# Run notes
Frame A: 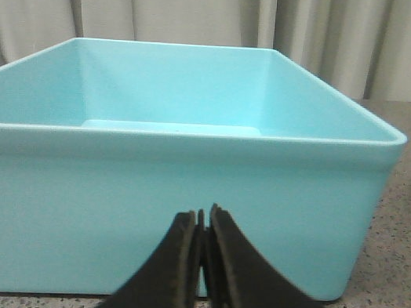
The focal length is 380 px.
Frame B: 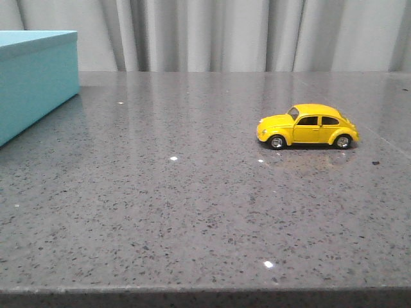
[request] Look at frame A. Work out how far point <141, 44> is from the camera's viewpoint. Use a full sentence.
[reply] The camera sees point <141, 44> at a depth of 45.5 centimeters.
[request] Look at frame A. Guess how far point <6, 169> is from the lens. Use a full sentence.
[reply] The distance from the camera to point <6, 169> is 17.6 centimeters.
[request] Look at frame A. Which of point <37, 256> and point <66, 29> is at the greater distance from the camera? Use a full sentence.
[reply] Between point <37, 256> and point <66, 29>, the greater distance from the camera belongs to point <66, 29>.
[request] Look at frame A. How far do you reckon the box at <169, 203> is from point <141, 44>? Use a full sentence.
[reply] The distance from the box at <169, 203> to point <141, 44> is 31.5 centimeters.
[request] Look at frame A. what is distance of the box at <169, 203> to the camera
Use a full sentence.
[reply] The box at <169, 203> lies at roughly 18.7 centimeters from the camera.
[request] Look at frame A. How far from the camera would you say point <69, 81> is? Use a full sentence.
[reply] The camera is separated from point <69, 81> by 42.4 centimeters.
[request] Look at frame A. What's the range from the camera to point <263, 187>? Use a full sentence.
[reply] The distance from the camera to point <263, 187> comes out to 18.2 centimeters.
